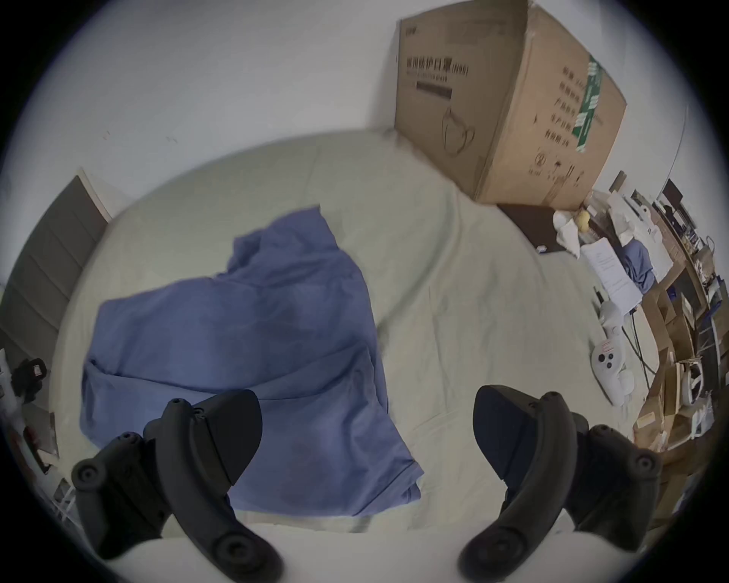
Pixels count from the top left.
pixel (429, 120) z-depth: 48.3 cm
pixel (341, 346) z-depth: 23.8 cm
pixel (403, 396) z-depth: 21.2 cm
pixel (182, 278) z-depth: 29.5 cm
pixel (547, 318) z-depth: 25.9 cm
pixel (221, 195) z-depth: 43.6 cm
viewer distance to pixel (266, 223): 36.2 cm
